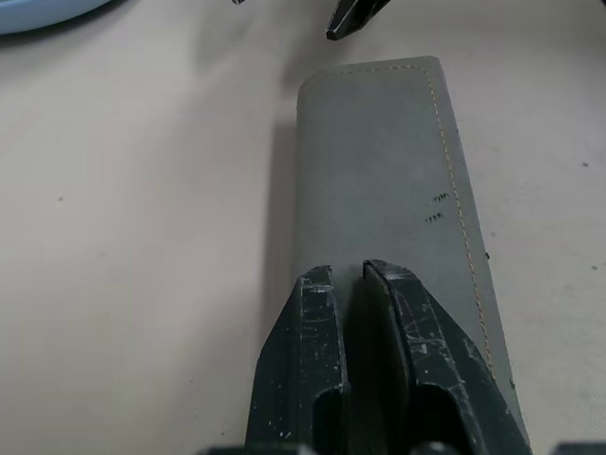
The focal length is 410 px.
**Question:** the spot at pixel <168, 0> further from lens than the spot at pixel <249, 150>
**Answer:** Yes.

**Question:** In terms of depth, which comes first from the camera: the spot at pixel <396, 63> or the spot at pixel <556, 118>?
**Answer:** The spot at pixel <396, 63>.

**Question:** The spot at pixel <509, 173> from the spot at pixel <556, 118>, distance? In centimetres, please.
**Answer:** 4.2 centimeters.

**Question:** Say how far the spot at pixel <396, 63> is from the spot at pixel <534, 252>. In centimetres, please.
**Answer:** 8.4 centimeters.

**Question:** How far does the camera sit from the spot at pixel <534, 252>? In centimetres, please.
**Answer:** 14.3 centimeters.

